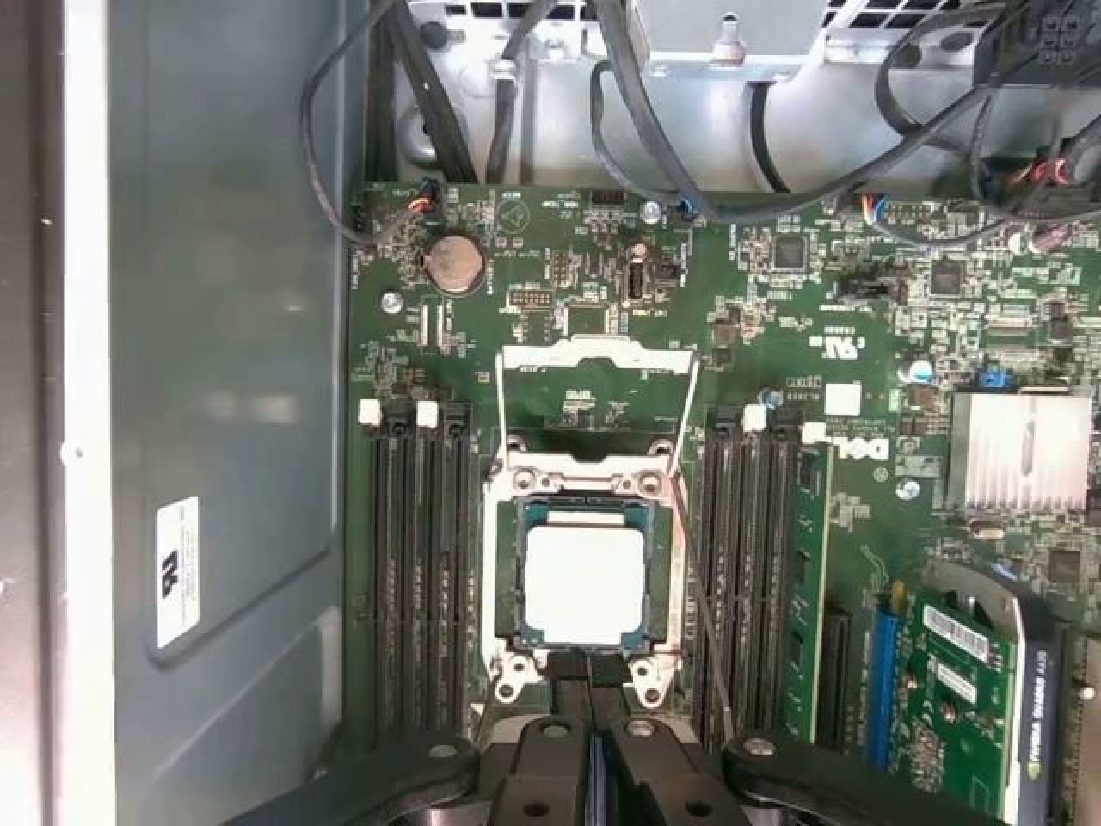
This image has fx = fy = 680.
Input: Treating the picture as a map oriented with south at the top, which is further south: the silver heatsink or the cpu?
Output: the silver heatsink
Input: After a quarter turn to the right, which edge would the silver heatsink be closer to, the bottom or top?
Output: bottom
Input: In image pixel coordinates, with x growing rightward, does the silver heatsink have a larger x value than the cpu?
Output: yes
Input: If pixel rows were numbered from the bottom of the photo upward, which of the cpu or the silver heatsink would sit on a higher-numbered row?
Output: the silver heatsink
